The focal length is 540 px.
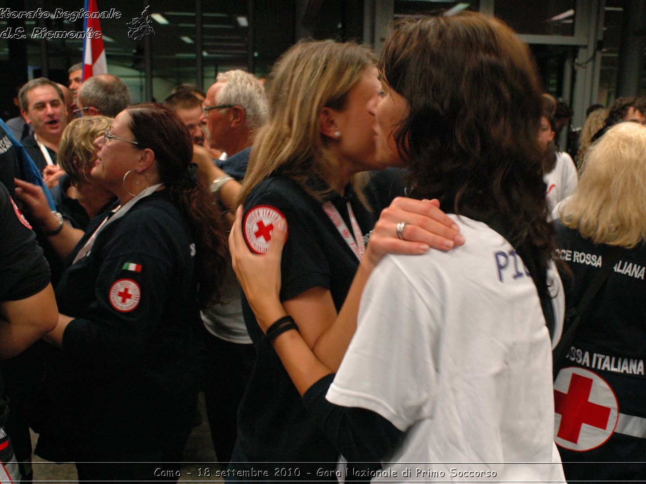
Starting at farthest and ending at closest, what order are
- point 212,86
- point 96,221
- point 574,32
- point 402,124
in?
point 574,32
point 212,86
point 96,221
point 402,124

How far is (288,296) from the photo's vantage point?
4.06 ft

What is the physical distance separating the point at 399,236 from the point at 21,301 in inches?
48.8

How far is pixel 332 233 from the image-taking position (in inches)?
53.2

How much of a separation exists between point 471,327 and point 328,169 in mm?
749

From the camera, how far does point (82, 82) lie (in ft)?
13.4

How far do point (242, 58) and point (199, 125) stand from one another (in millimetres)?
5131

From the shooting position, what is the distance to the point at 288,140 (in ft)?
4.70

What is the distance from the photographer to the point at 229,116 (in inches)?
124

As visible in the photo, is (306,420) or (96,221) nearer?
(306,420)

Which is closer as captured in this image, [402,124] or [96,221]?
[402,124]

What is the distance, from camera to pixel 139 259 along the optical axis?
2.00 m

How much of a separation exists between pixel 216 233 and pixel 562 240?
4.73ft

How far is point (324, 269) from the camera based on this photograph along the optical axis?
126cm

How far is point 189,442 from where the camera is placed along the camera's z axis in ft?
12.5

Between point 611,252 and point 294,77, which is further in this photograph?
point 611,252

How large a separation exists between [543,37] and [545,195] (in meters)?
7.54

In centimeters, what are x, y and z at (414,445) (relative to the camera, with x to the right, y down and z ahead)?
(15, 33, 88)

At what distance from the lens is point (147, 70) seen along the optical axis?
331 inches

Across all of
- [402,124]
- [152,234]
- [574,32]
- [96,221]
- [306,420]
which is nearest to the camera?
[402,124]

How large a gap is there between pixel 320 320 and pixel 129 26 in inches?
197

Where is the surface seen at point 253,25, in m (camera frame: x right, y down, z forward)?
(-1.14, -3.58, 8.85)

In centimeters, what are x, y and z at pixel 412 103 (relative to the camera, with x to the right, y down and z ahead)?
(16, -24, 94)
